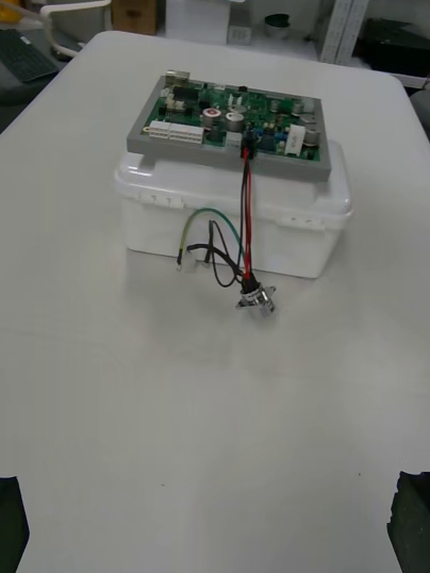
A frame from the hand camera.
* **estimated 3D distance, the socket located at x=255, y=300 to pixel x=75, y=46:** 154 cm.
* **camera-nearest of pixel x=362, y=163 and pixel x=340, y=325:** Pixel x=340, y=325.
* **plug in view:** YES.
* **pixel x=347, y=427 or pixel x=414, y=21 in front:** Pixel x=347, y=427.
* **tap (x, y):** Tap not found.
